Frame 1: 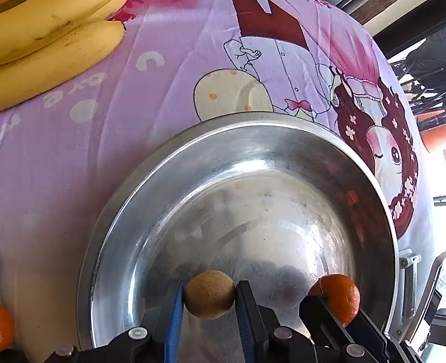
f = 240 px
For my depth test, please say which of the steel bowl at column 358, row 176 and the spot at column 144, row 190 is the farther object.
the steel bowl at column 358, row 176
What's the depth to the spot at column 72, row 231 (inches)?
4.6 in
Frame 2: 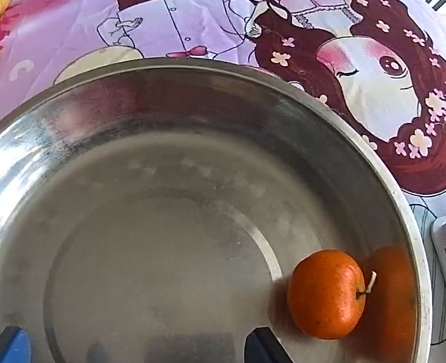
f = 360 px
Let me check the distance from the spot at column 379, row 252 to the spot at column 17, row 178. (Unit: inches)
7.4 in
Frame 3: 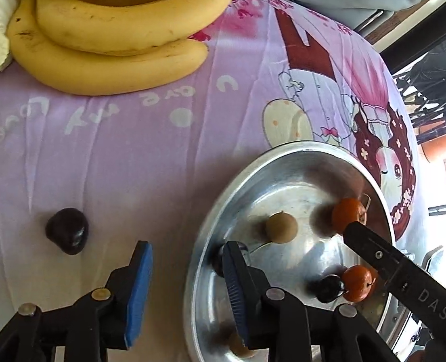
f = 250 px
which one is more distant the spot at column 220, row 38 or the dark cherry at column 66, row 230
the spot at column 220, row 38
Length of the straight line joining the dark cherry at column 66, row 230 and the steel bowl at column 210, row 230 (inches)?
3.6 in
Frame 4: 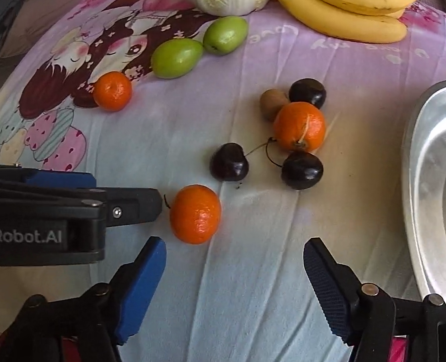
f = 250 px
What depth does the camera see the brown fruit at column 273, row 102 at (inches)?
7.0 in
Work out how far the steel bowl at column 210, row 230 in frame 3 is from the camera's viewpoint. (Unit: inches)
5.9 in
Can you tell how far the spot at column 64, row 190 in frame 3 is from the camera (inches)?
5.8 in
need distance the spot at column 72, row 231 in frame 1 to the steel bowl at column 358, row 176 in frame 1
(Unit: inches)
7.8 in
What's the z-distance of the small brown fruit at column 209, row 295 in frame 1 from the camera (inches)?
4.1 in
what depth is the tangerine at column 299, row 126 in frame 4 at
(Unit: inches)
6.1 in
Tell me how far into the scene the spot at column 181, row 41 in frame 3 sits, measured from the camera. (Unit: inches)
7.3 in
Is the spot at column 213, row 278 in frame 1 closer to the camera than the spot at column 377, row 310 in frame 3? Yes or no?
yes
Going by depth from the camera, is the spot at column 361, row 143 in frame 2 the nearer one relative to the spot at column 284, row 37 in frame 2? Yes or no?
yes
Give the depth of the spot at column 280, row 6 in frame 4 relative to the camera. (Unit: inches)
9.7 in
